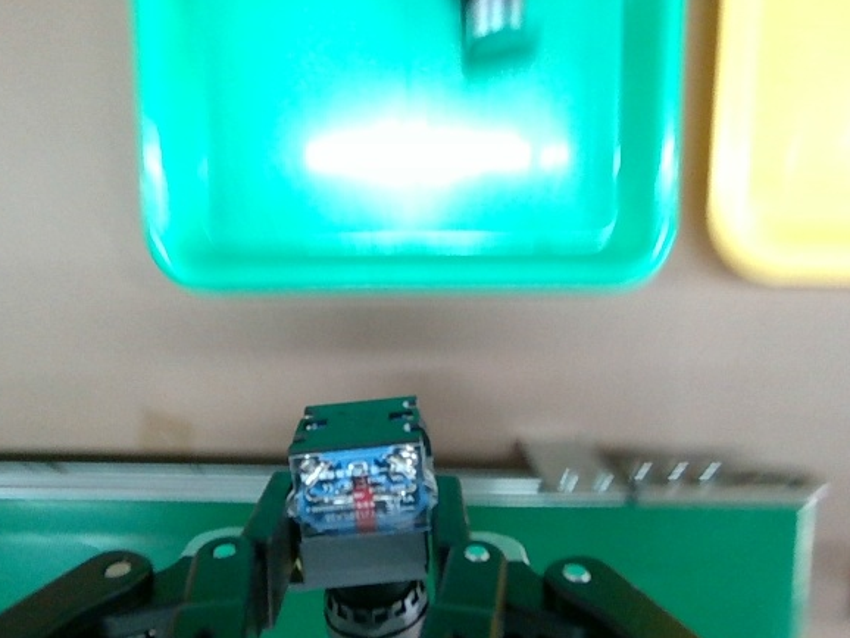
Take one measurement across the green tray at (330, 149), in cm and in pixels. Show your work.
True span ~ 25.3 cm
Opposite edges: (140, 119), (680, 119)
Span in pixels = 680 - 140 = 540 px
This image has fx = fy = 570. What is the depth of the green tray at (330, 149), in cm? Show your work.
Depth = focal length * true span / span in pixels = 570 * 25.3 / 540 = 26.7 cm
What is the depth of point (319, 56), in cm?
28.4
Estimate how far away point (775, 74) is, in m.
0.278
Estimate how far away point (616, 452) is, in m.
0.302
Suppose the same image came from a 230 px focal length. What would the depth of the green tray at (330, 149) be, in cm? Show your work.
Depth = focal length * true span / span in pixels = 230 * 25.3 / 540 = 10.8 cm
